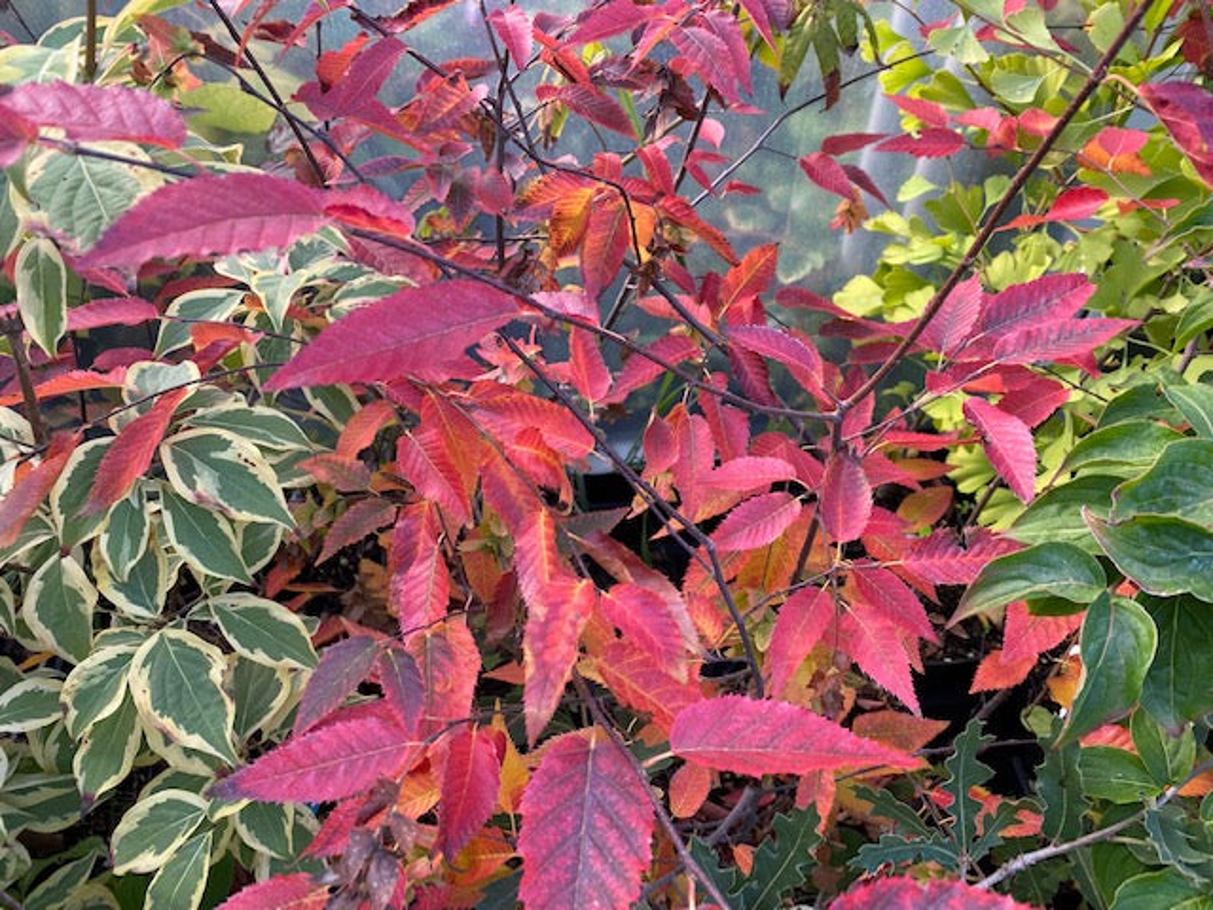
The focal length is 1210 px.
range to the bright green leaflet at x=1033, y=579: 462 mm
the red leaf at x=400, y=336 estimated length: 85 mm
